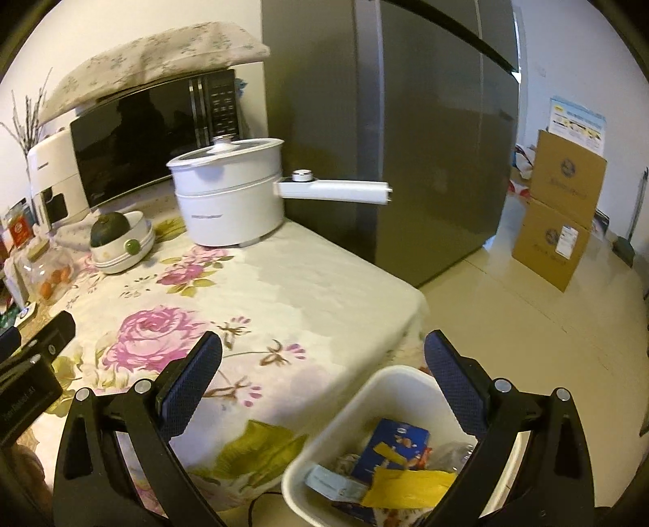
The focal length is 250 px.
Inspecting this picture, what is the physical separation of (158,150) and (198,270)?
34.0 cm

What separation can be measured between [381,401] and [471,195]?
0.68 meters

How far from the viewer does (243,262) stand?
0.41m

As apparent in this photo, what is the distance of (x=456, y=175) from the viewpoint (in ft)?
1.90

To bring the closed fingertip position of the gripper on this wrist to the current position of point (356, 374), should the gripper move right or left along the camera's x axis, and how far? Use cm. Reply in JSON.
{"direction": "right", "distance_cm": 3.4}

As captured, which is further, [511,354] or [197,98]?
[511,354]

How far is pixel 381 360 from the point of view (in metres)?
0.29

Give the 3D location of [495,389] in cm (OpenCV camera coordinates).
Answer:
(5.7, 4.1, 6.1)

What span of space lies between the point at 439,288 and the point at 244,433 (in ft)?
2.50

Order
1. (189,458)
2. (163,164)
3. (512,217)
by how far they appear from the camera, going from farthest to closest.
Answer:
1. (512,217)
2. (163,164)
3. (189,458)

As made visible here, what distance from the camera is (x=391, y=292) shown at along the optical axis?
1.100 ft

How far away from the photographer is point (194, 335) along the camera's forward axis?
280mm

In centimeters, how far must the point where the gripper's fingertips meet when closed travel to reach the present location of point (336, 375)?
13.3

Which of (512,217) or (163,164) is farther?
(512,217)

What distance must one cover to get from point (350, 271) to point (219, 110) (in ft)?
1.63

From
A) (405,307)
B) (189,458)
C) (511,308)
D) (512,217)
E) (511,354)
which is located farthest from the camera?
(512,217)

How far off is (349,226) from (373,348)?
373 millimetres

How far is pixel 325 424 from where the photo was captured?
23.7 cm

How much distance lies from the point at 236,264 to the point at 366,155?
1.044ft

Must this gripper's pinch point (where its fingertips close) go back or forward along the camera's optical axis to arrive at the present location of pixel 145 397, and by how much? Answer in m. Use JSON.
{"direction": "back", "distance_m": 0.071}

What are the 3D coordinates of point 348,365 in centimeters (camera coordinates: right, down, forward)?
(2.6, 10.6, 24.8)

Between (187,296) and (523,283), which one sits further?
(523,283)

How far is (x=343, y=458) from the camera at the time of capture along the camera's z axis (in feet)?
1.05

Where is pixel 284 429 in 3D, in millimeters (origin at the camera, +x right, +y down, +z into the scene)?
(-39, 160, 203)

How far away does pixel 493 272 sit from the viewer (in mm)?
838

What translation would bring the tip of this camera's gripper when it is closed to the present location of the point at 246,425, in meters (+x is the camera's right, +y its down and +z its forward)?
(-0.073, 0.112, 0.059)

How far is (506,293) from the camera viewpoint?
737 millimetres
